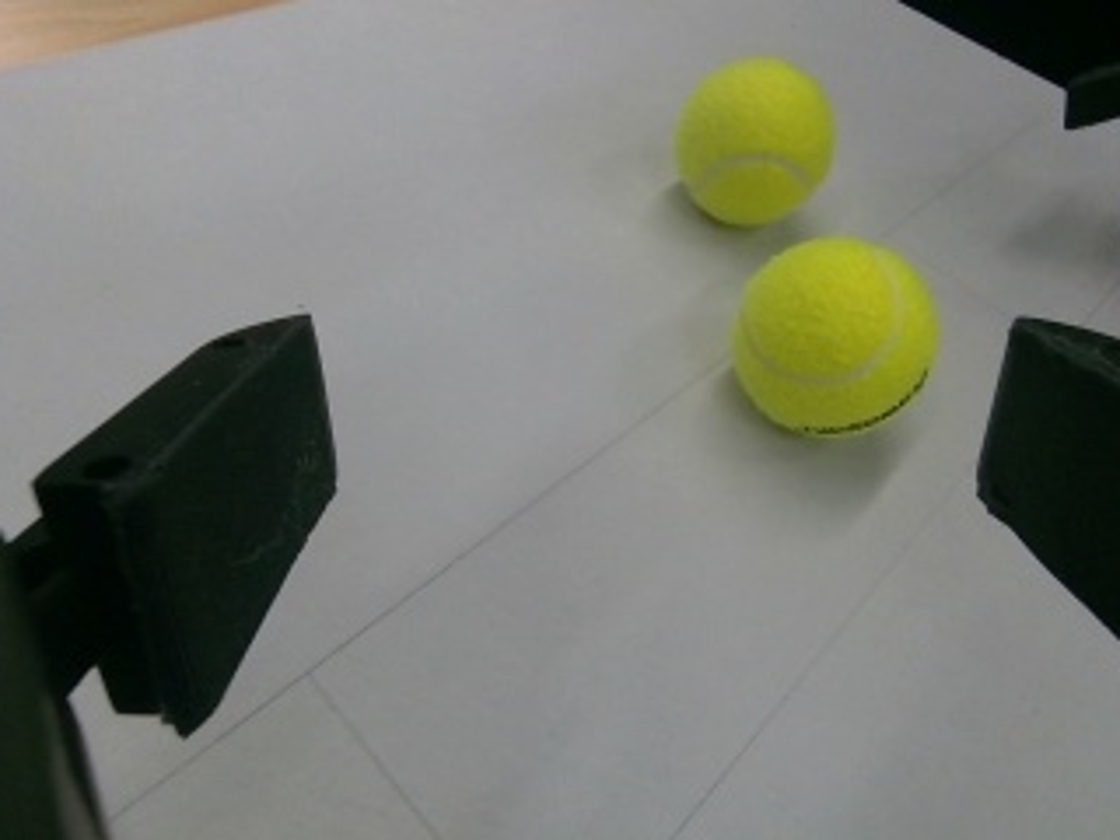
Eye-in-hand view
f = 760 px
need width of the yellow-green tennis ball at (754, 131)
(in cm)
Around 6.4 centimeters, I'd say.
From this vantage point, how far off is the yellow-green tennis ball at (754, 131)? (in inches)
Roughly 11.5 inches from the viewpoint.
